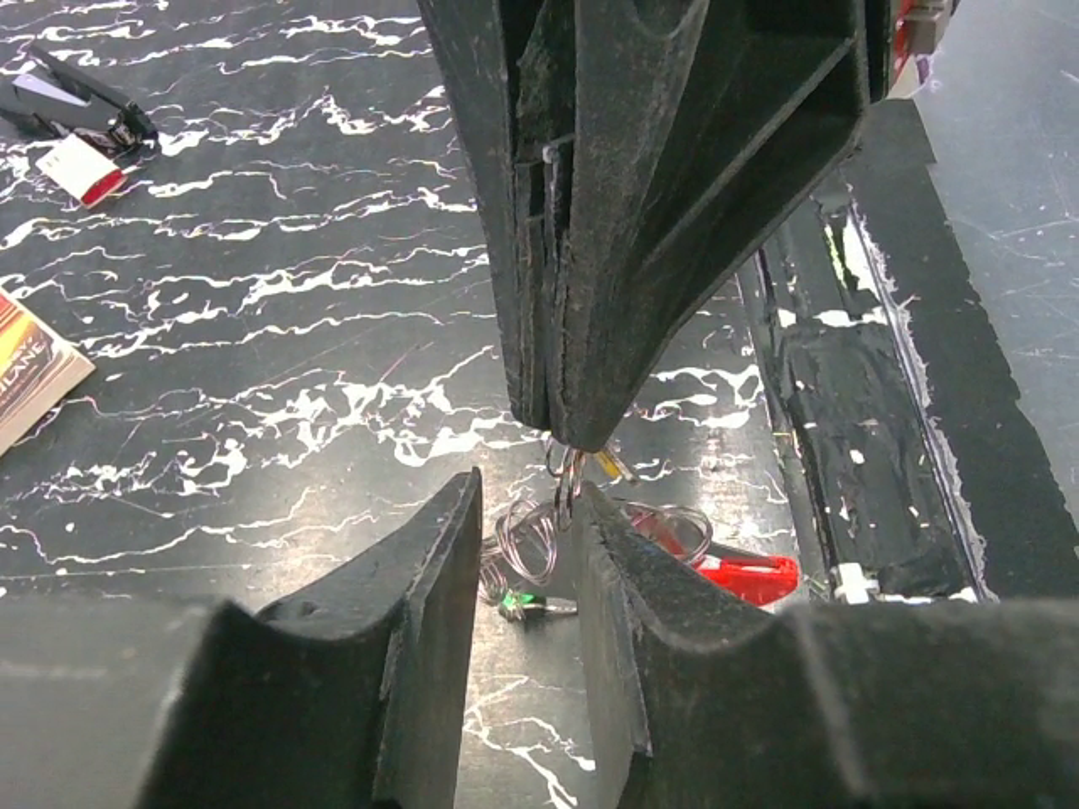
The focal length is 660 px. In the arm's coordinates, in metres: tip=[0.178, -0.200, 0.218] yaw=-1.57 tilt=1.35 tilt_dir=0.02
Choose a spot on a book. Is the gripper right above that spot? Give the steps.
Book: pixel (42, 366)
Going straight down, the gripper lands at: (561, 636)
Gap right in the image ≈ -0.322 m
Gap up in the image ≈ 0.158 m
Image right, in the arm's axes = (cos(yaw), sin(yaw)) = (cos(-1.57), sin(-1.57)) = (0.001, -1.000)
Image up, in the arm's axes = (-sin(yaw), cos(yaw)) = (1.000, 0.001)
Move = gap right × image right + gap up × image up = -0.322 × (0.001, -1.000) + 0.158 × (1.000, 0.001) = (0.158, 0.322) m
New position = tip + move = (0.178, -0.200) + (0.158, 0.322) = (0.336, 0.122) m
Distance to move = √(0.158² + 0.322²) = 0.359 m
Lined up (within 0.02 m)? 0.359 ≥ 0.02, so no
